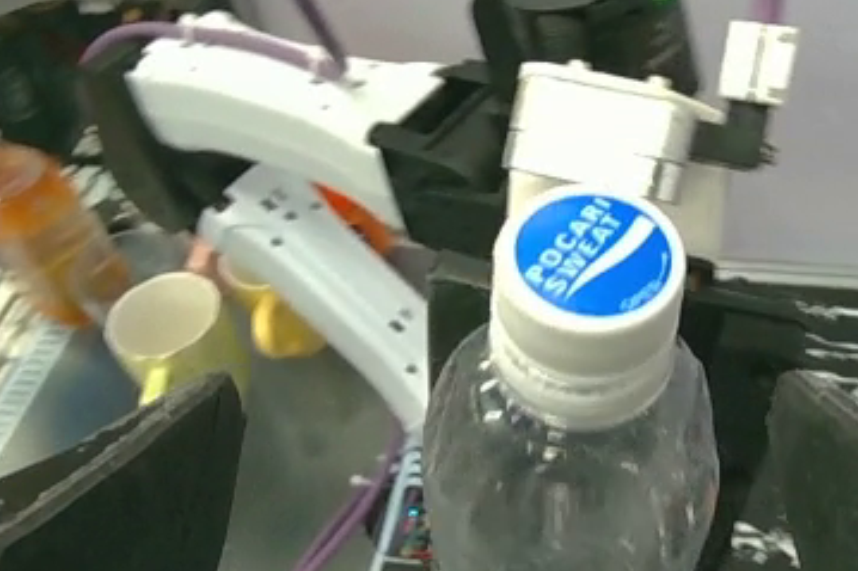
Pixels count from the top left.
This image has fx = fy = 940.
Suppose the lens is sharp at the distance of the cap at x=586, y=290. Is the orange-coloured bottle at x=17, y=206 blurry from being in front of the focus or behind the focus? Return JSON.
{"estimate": "behind the focus"}
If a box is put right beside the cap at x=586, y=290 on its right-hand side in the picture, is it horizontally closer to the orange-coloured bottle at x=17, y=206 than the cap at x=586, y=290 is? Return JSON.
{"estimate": "no"}
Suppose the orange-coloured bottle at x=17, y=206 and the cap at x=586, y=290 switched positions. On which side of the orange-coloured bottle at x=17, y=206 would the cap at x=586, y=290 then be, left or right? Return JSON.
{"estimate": "left"}
